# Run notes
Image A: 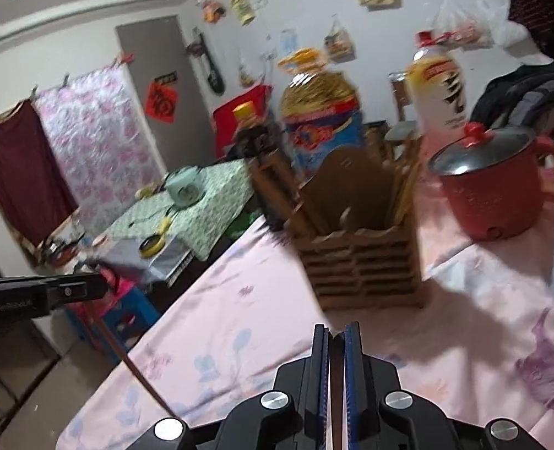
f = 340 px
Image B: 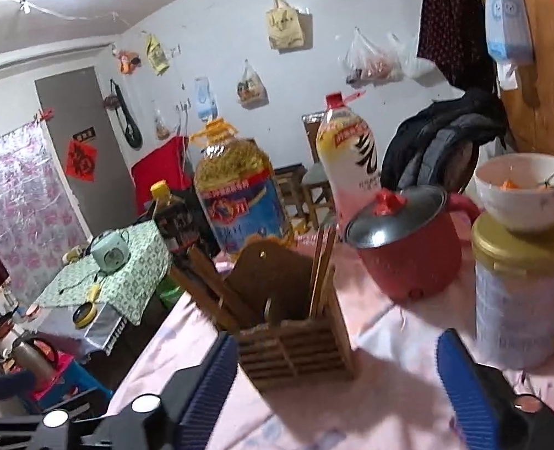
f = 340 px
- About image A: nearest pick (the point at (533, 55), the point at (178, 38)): the point at (533, 55)
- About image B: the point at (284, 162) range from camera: 9 ft
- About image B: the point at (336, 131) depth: 2 ft
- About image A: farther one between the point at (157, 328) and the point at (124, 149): the point at (124, 149)
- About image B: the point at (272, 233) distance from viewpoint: 2 ft
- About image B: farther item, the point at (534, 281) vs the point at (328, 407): the point at (328, 407)
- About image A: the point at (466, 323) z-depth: 1 ft
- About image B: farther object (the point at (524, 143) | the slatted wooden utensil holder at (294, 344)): the point at (524, 143)
